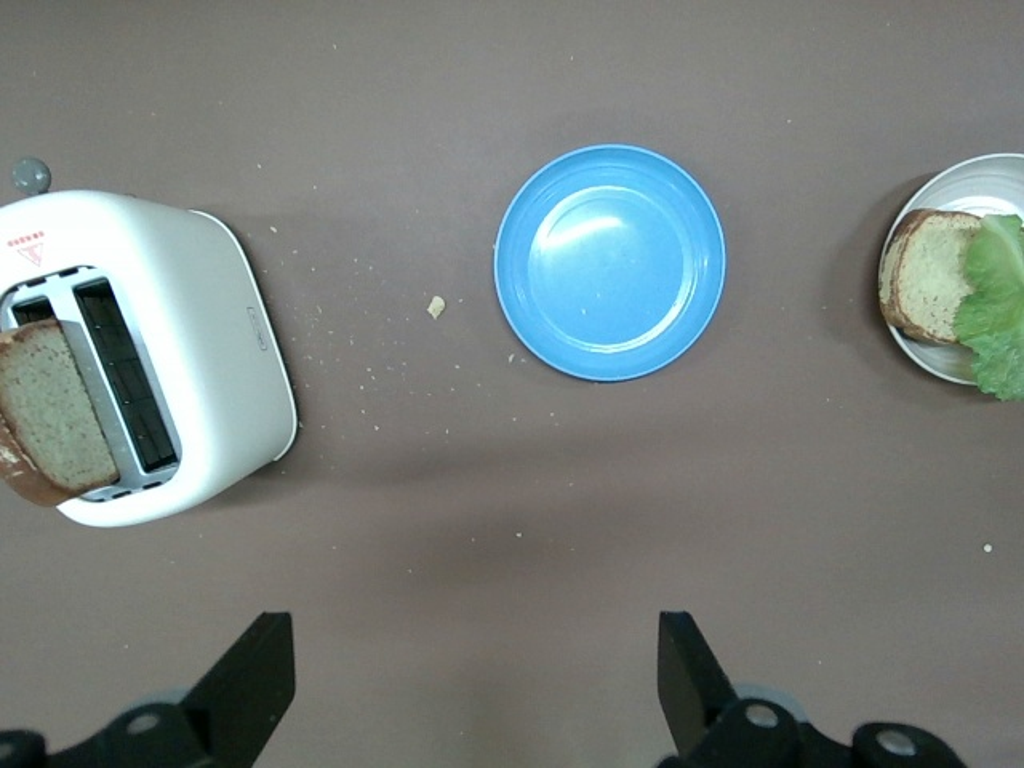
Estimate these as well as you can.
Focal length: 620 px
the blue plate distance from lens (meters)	0.54
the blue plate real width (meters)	0.20
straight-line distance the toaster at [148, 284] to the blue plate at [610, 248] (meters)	0.35
